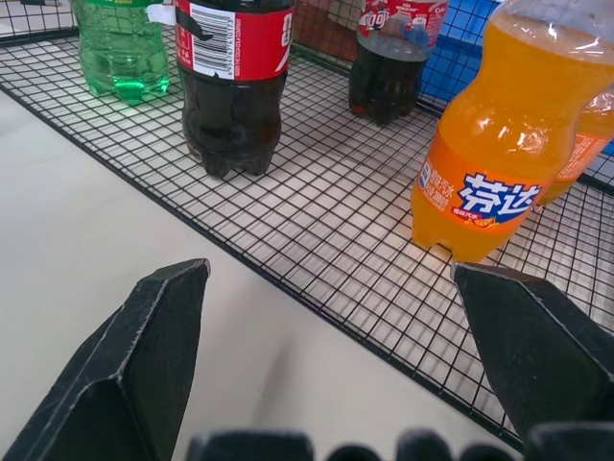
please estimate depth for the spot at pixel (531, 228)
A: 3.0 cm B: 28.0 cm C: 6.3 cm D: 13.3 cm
B
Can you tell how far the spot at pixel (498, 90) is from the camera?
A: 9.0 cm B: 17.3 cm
B
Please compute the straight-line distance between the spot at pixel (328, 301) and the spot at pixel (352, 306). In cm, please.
1.4 cm
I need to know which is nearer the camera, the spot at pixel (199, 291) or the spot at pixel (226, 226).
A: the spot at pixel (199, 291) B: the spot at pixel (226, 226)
A
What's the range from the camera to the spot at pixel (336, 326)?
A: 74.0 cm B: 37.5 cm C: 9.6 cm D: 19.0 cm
D
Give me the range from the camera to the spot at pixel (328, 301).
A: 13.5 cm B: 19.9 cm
B
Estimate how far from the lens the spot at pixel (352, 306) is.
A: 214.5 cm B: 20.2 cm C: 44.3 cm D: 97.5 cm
B
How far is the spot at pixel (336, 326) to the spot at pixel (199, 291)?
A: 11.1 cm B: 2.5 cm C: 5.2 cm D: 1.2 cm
A
